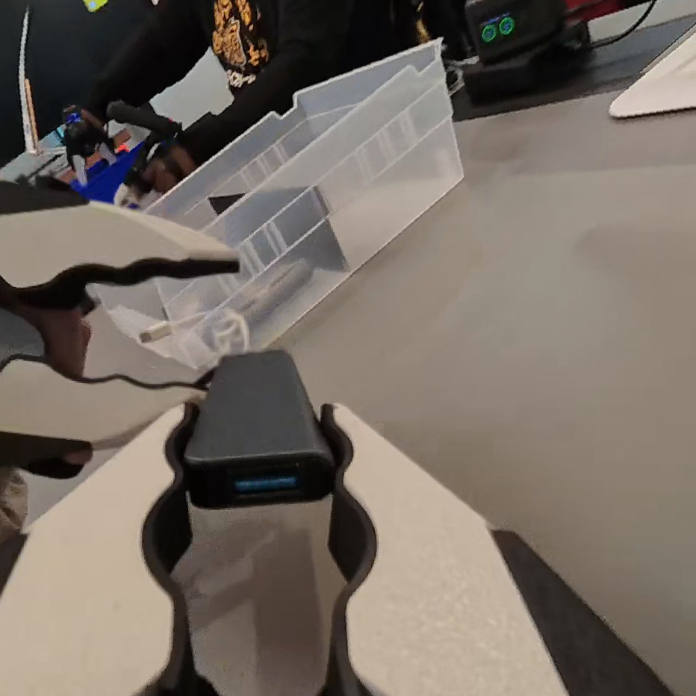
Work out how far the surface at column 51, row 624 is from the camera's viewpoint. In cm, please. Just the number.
6.7
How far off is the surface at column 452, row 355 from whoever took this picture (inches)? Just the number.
14.1
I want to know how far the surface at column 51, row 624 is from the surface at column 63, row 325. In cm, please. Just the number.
19.6
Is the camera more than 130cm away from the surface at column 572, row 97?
no
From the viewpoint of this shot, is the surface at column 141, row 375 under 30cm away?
no
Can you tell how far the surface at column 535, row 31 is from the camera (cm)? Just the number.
65.5
